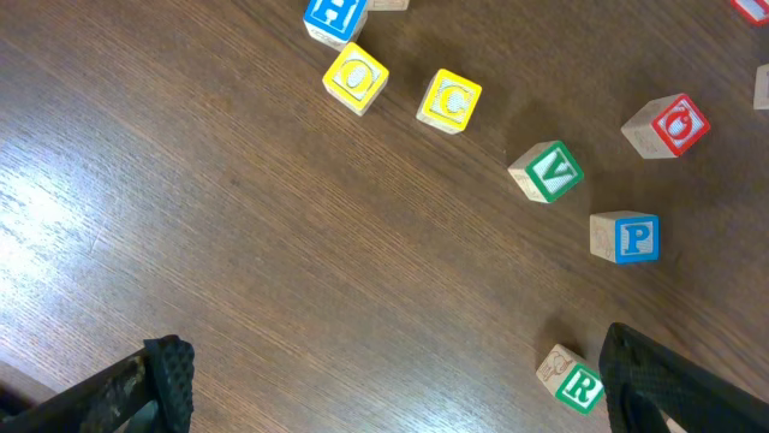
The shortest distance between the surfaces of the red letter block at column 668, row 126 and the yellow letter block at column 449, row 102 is 10.9 cm.
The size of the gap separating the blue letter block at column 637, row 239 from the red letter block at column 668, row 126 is 4.0 cm.
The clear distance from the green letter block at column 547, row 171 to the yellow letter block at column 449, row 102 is 4.3 cm.
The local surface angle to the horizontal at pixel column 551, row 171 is 0 deg.
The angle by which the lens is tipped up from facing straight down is 7 deg.
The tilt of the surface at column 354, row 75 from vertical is 90 deg.
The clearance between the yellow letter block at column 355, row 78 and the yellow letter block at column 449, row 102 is 2.5 cm.
